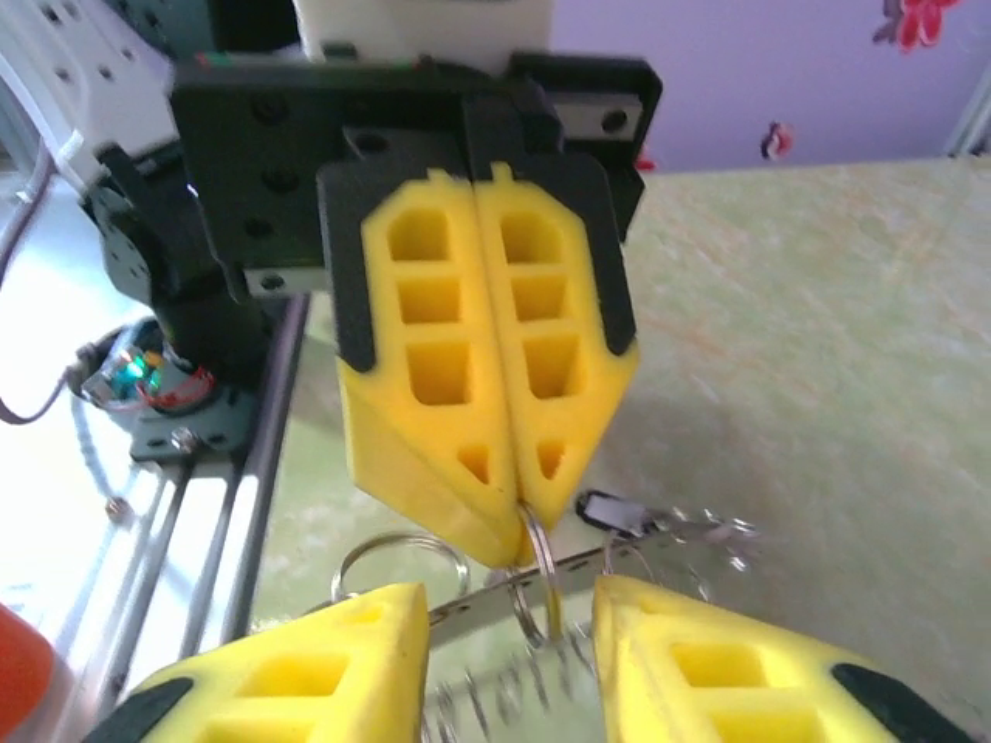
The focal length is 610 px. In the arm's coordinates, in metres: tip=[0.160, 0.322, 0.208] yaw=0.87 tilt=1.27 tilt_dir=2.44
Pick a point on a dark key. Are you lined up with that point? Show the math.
Dark key: pixel (615, 510)
Where the gripper would land, going straight down: below the picture
Error right in the picture ~ 0.060 m
Error up in the picture ~ 0.147 m
Picture right, in the arm's axes = (cos(yaw), sin(yaw)) = (cos(0.87), sin(0.87)) = (0.645, 0.764)
Picture up, in the arm's axes = (-sin(yaw), cos(yaw)) = (-0.764, 0.645)
Move = error right * picture right + error up * picture up = 0.060 * (0.645, 0.764) + 0.147 * (-0.764, 0.645) = (-0.074, 0.141) m
Goal = tip + move = (0.160, 0.322) + (-0.074, 0.141) = (0.086, 0.463) m
Length of the move = sqrt((-0.074)**2 + 0.141**2) = 0.159 m
Lined up (within 0.02 m)? 0.159 >= 0.02, so no
